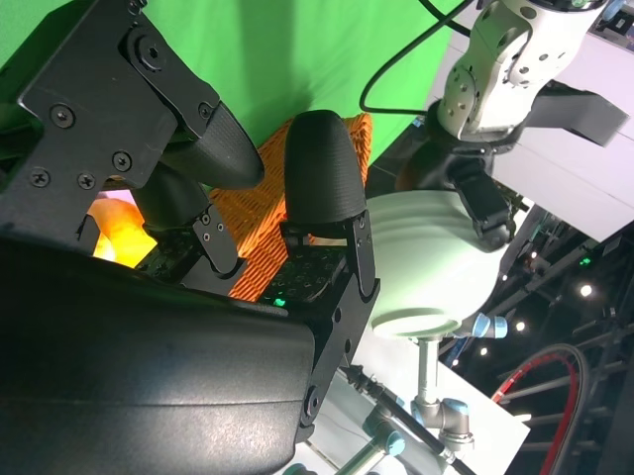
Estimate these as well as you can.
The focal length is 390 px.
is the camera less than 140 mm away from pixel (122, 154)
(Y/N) Y
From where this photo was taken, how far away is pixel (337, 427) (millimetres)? around 1744 mm
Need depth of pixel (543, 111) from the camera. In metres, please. around 0.326 m
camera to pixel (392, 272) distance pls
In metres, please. around 0.355 m
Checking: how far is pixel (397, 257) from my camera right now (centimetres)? around 35.4 cm
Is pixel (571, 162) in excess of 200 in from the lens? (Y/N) N
